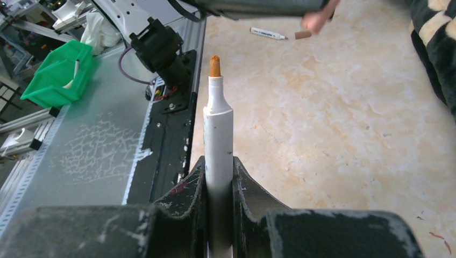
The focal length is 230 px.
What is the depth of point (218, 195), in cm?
10.3
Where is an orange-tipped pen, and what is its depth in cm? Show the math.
Pixel: (217, 123)
Endpoints: (204, 156), (233, 156)
Apparent span = 233 − 204 = 29 px
Real span ≈ 1.2 cm
Distance = focal length × real span / apparent span = 230 × 1.2 / 29 = 9.5 cm
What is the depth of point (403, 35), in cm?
38.3
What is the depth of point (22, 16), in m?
2.484
